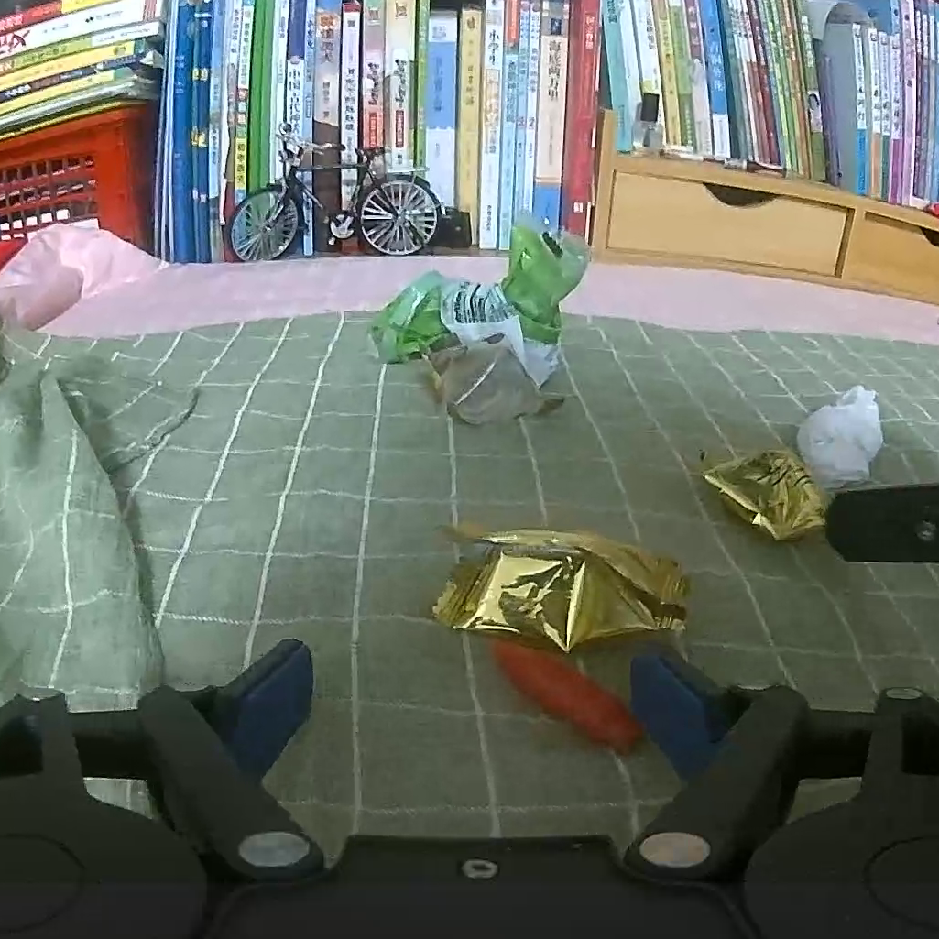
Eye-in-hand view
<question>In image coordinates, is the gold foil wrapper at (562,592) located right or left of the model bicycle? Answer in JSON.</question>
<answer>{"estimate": "right"}</answer>
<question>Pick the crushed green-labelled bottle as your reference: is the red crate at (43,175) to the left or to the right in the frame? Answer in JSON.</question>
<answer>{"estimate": "left"}</answer>
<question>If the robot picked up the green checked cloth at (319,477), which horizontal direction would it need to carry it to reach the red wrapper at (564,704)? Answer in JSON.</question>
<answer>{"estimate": "right"}</answer>
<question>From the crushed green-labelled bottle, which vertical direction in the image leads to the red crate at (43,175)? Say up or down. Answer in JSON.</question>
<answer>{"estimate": "up"}</answer>
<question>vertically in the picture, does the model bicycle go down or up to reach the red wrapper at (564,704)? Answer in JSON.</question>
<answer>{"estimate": "down"}</answer>
